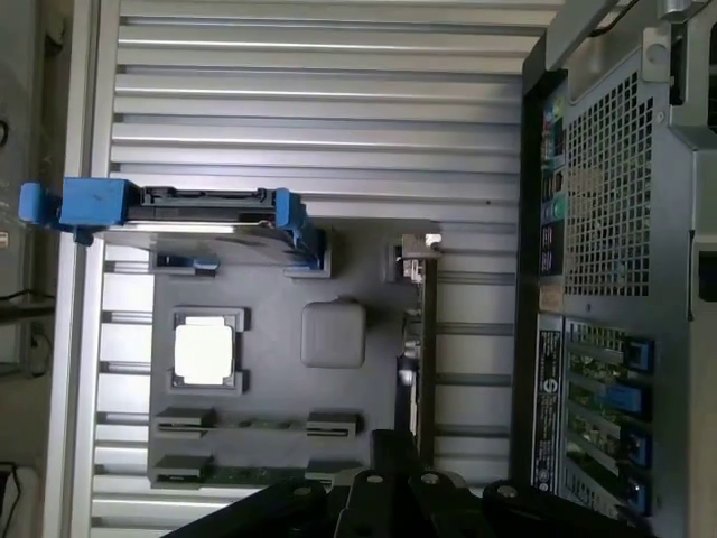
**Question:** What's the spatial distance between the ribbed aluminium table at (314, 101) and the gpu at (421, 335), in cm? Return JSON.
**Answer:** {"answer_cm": 20.4}

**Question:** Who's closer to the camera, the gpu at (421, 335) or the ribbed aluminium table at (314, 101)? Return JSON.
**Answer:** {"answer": "gpu"}

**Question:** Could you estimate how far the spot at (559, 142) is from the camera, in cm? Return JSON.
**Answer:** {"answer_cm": 29.3}

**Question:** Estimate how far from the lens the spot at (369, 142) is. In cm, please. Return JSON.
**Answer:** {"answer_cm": 34.1}

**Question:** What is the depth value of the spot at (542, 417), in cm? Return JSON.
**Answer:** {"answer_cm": 31.3}

